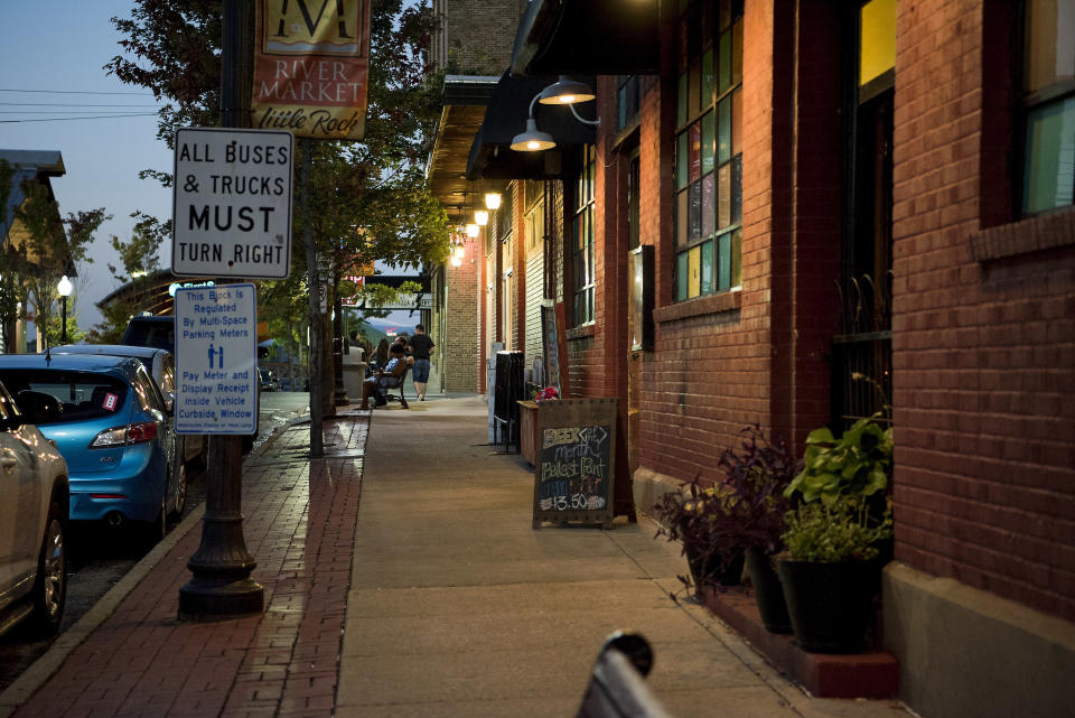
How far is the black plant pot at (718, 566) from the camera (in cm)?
659.0
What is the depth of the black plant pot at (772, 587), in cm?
573.0
